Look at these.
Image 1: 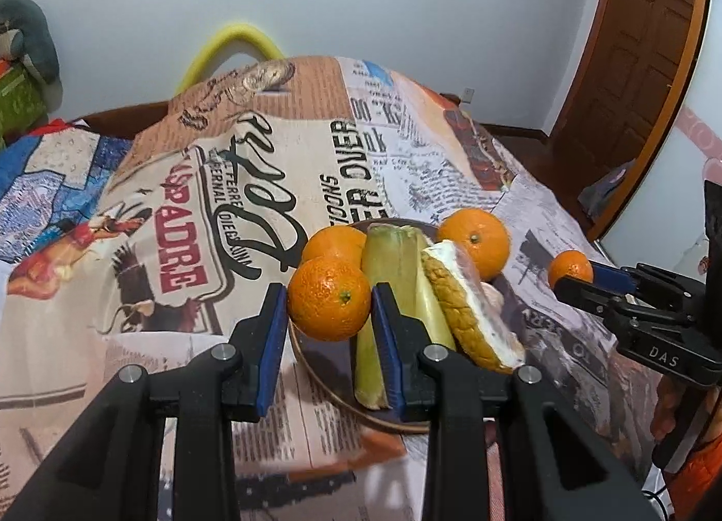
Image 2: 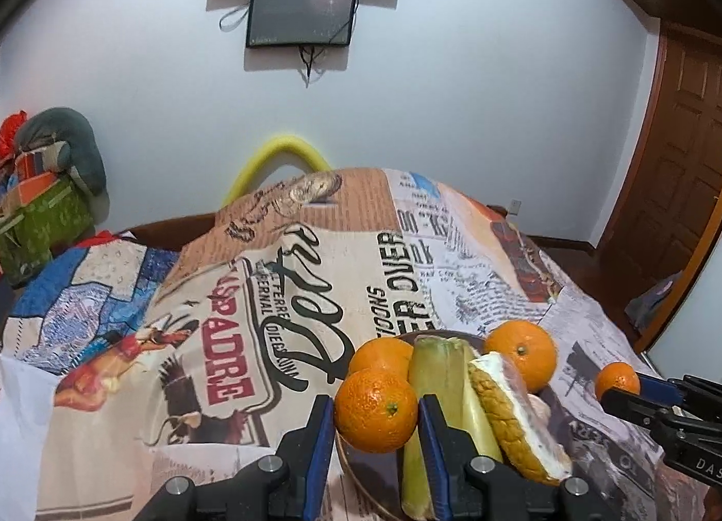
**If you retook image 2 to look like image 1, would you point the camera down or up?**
down

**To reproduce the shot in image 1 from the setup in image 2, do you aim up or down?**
down

